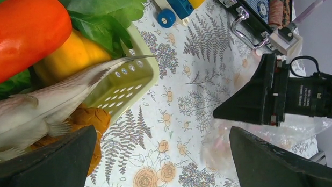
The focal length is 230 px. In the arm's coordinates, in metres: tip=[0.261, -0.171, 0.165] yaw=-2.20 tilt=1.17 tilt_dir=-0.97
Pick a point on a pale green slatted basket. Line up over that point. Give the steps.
Pale green slatted basket: at (136, 78)
Where the gripper would land: (79, 137)
Error right in the picture ≈ 0.041 m
Error up in the picture ≈ 0.066 m
Picture right, in the arm's axes = (cos(yaw), sin(yaw)) = (cos(-2.20), sin(-2.20)) = (-0.589, -0.808)
Picture up, in the arm's axes = (-sin(yaw), cos(yaw)) = (0.808, -0.589)
Move = error right · picture right + error up · picture up = 0.041 · (-0.589, -0.808) + 0.066 · (0.808, -0.589) = (0.029, -0.072) m
New position = tip + move = (0.261, -0.171) + (0.029, -0.072) = (0.290, -0.243) m
Length of the move = √(0.029² + (-0.072)²) = 0.078 m
Lined up already (within 0.02 m)? 0.078 ≥ 0.02, so no
